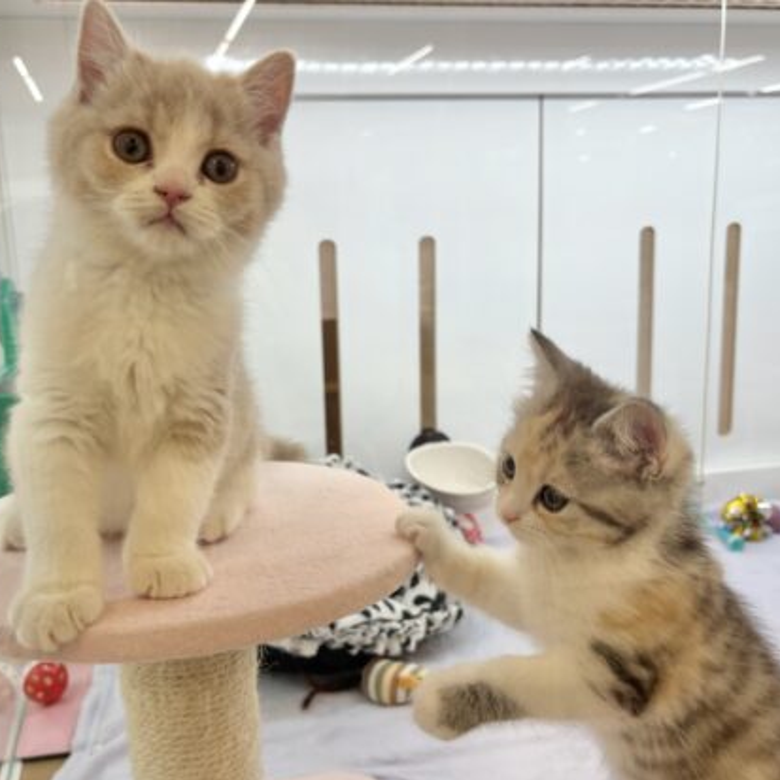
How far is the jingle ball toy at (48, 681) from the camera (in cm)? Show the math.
Opposite edges: (22, 683), (68, 683)
Real size ≈ 4.4 cm
Size in pixels = 68 − 22 = 46 px
Focal length ≈ 910 px
Distance from the camera = focal length × real size ÷ size in pixels = 910 × 4.4 ÷ 46 = 87.0 cm
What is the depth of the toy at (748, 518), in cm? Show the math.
Opposite edges: (719, 518), (779, 518)
Real size ≈ 8.8 cm
Size in pixels = 779 − 719 = 60 px
Distance from the camera = focal length × real size ÷ size in pixels = 910 × 8.8 ÷ 60 = 133.5 cm
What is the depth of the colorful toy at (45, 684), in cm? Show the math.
Opposite edges: (22, 683), (68, 683)
Real size ≈ 4.4 cm
Size in pixels = 68 − 22 = 46 px
Distance from the camera = focal length × real size ÷ size in pixels = 910 × 4.4 ÷ 46 = 87.0 cm
